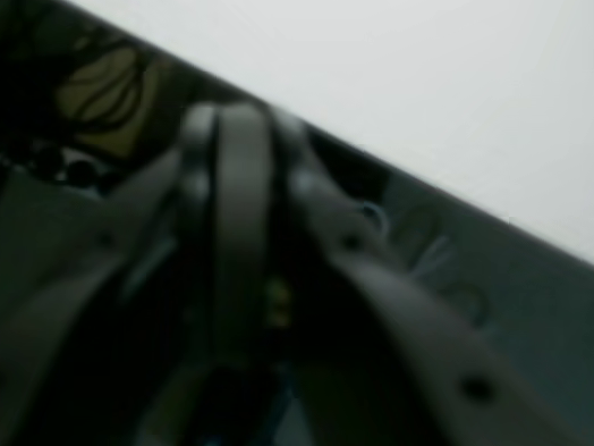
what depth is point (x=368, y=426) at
3.0 inches.
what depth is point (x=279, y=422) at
39.9 inches.
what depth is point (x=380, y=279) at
3.1 inches.
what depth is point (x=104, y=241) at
3.3 inches.
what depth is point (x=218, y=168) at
4.0 inches.
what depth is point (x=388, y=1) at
5.6 inches.
